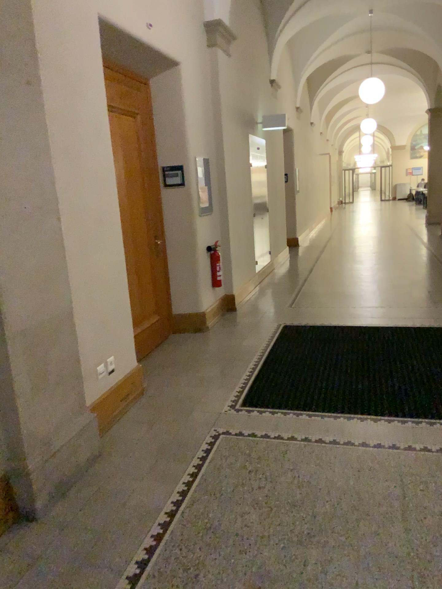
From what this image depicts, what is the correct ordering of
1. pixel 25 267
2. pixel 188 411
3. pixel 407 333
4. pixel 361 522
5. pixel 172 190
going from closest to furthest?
1. pixel 361 522
2. pixel 25 267
3. pixel 188 411
4. pixel 407 333
5. pixel 172 190

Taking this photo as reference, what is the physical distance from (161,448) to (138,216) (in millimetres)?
2211

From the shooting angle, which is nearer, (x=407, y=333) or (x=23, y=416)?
(x=23, y=416)

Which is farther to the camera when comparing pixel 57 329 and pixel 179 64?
pixel 179 64

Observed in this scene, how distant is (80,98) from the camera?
298cm

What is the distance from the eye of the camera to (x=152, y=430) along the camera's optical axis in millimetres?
3104

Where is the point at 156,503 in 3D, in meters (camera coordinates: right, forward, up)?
(-0.31, 2.35, -1.04)

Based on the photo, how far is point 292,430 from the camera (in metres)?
2.97

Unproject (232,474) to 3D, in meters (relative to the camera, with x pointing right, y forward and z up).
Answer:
(0.07, 2.55, -0.97)

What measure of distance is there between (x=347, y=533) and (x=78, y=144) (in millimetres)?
2530

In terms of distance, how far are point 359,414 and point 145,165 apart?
285 centimetres

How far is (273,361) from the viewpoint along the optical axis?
4156mm

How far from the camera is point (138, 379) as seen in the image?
3.69 meters

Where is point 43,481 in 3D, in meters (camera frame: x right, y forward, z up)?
(-0.85, 2.36, -0.93)

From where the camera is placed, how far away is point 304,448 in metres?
2.76

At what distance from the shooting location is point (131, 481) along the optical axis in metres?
2.56

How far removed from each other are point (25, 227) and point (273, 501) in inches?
68.8

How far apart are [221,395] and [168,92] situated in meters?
2.97

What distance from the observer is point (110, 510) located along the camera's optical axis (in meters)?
2.32

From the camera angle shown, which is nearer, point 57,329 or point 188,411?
point 57,329

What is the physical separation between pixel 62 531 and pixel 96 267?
154cm

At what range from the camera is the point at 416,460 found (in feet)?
8.46

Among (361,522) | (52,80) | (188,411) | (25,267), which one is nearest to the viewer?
(361,522)
